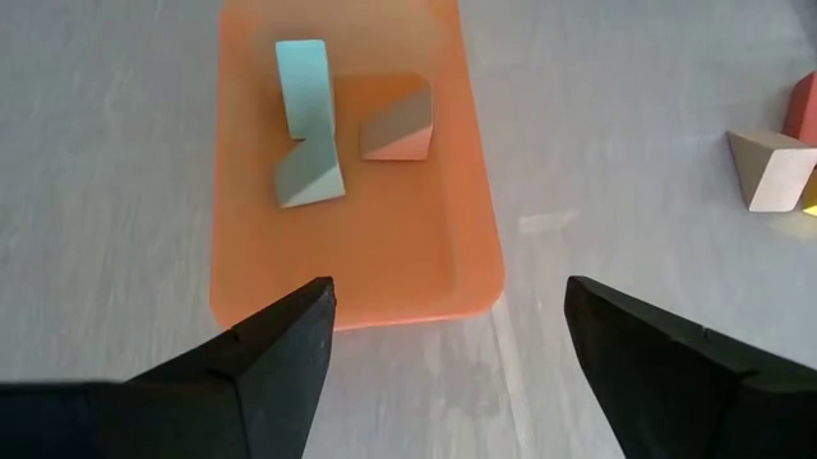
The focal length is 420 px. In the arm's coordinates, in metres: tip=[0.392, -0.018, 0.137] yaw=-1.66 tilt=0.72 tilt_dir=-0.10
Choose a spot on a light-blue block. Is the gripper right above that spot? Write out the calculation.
Light-blue block: at (301, 52)
Going straight down, the gripper lands at: (422, 346)
Error right in the image ≈ -0.071 m
Error up in the image ≈ 0.159 m
Image right, in the arm's axes = (cos(yaw), sin(yaw)) = (cos(-1.66), sin(-1.66)) = (-0.089, -0.996)
Image up, in the arm's axes = (-sin(yaw), cos(yaw)) = (0.996, -0.089)
Move = error right · image right + error up · image up = -0.071 · (-0.089, -0.996) + 0.159 · (0.996, -0.089) = (0.165, 0.057) m
New position = tip + move = (0.392, -0.018) + (0.165, 0.057) = (0.557, 0.039) m
Length of the move = √(0.165² + 0.057²) = 0.175 m
Lined up (within 0.02 m)? 0.175 ≥ 0.02, so no
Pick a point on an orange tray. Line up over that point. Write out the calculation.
Orange tray: at (401, 237)
Going straight down, the gripper lands at: (422, 346)
Error right in the image ≈ -0.013 m
Error up in the image ≈ 0.064 m
Image right, in the arm's axes = (cos(yaw), sin(yaw)) = (cos(-1.66), sin(-1.66)) = (-0.089, -0.996)
Image up, in the arm's axes = (-sin(yaw), cos(yaw)) = (0.996, -0.089)
Move = error right · image right + error up · image up = -0.013 · (-0.089, -0.996) + 0.064 · (0.996, -0.089) = (0.065, 0.007) m
New position = tip + move = (0.392, -0.018) + (0.065, 0.007) = (0.457, -0.011) m
Length of the move = √(0.065² + 0.007²) = 0.065 m
Lined up before moving (within 0.02 m)? 0.065 ≥ 0.02, so no
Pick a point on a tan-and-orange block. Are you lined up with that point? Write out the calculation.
Tan-and-orange block: at (396, 134)
Going straight down, the gripper lands at: (422, 346)
Error right in the image ≈ -0.017 m
Error up in the image ≈ 0.118 m
Image right, in the arm's axes = (cos(yaw), sin(yaw)) = (cos(-1.66), sin(-1.66)) = (-0.089, -0.996)
Image up, in the arm's axes = (-sin(yaw), cos(yaw)) = (0.996, -0.089)
Move = error right · image right + error up · image up = -0.017 · (-0.089, -0.996) + 0.118 · (0.996, -0.089) = (0.119, 0.006) m
New position = tip + move = (0.392, -0.018) + (0.119, 0.006) = (0.511, -0.012) m
Length of the move = √(0.119² + 0.006²) = 0.119 m
Lined up (within 0.02 m)? 0.119 ≥ 0.02, so no
